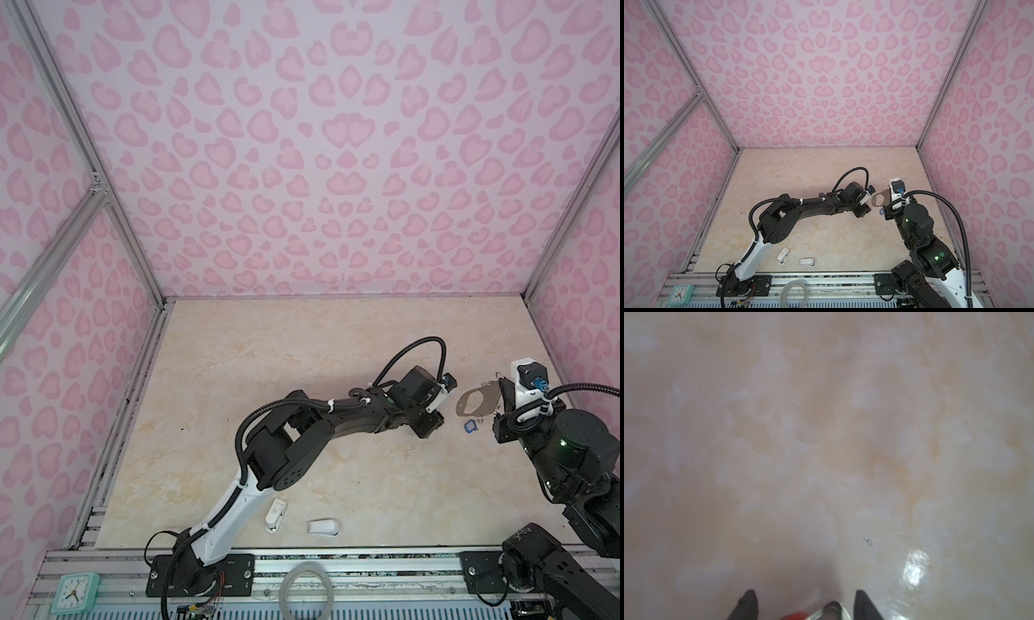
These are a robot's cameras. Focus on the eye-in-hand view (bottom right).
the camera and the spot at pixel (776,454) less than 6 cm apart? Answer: no
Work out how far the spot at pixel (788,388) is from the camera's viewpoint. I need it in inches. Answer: about 5.5 in
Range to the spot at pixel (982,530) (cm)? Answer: about 13.6 cm
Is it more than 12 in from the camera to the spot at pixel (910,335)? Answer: no
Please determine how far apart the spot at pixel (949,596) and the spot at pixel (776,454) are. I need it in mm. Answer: about 112 mm
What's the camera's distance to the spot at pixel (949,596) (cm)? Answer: about 12.0 cm
